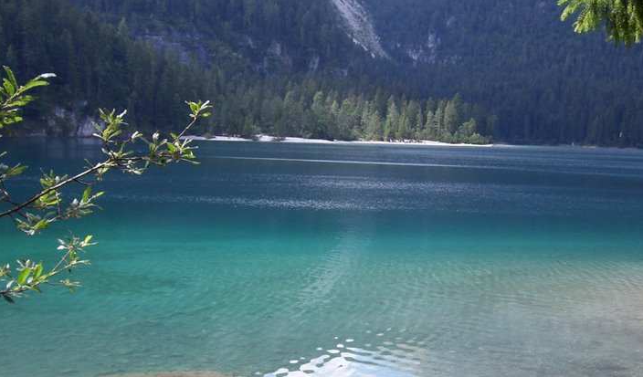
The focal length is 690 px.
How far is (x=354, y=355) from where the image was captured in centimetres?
1284

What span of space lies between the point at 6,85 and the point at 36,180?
45541 mm

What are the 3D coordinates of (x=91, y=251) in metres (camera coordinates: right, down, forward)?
(-7.64, 2.10, 23.00)

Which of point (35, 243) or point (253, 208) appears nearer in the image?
point (35, 243)

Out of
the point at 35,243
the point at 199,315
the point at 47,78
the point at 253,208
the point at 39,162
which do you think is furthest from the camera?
the point at 39,162

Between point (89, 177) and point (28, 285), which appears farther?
point (89, 177)

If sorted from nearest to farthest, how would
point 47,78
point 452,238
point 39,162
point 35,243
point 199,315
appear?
point 47,78
point 199,315
point 35,243
point 452,238
point 39,162

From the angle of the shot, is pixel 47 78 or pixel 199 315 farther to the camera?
pixel 199 315

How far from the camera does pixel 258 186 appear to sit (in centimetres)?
4867

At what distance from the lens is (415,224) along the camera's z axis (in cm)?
3313

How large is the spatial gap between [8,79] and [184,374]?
29.5ft

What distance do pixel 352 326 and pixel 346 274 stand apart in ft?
19.5

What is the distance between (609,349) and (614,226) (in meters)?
23.1

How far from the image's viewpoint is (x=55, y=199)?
320 centimetres

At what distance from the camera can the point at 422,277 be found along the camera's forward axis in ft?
67.9

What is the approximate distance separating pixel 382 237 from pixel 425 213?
30.7 feet

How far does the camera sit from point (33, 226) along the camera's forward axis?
10.3 feet

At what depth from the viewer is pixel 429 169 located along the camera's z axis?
7718 centimetres

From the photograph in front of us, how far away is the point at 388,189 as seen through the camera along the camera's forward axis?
50.6 metres

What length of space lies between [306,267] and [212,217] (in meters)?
12.3

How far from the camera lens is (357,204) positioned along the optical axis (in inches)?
1562

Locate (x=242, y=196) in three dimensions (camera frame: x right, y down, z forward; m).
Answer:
(-4.83, 0.50, 42.18)

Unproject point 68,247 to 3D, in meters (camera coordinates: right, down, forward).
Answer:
(-1.33, 0.31, 3.63)
